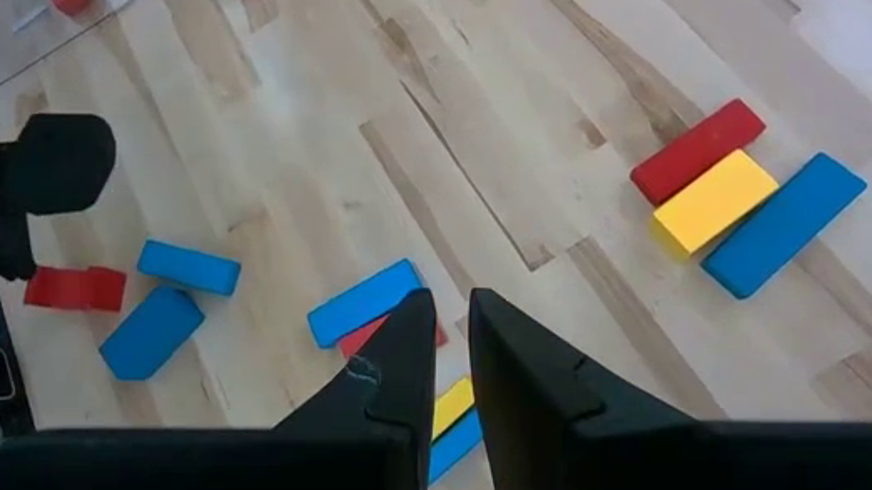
By how much, and which way, is the red block at pixel 734,126 off to the side of the gripper? Answer in a sentence.
Answer: Lining my fingers up with the red block at pixel 734,126 takes a sideways move of 179 mm to the right.
Forward gap along the gripper's pointing direction between gripper tips and the red block at pixel 734,126? Answer in a sentence.
Answer: Counting only the direction the gripper points, the red block at pixel 734,126 is ahead of the jaw tips by 222 mm.
What distance along the pointing axis separates the jaws from the yellow block at pixel 734,186? Answer in a sentence.
Answer: Ignoring sideways offset, the yellow block at pixel 734,186 is ahead of the fingertips along the gripper's pointing direction by 187 mm.
